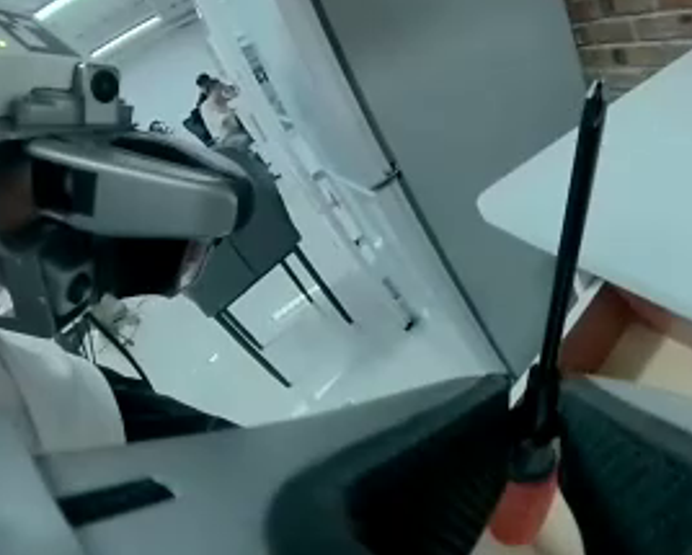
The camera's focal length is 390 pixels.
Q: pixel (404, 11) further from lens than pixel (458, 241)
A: No
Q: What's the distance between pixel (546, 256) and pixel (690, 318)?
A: roughly 749mm
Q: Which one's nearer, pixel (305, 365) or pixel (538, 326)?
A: Pixel (538, 326).
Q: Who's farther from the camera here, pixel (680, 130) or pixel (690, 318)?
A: pixel (680, 130)
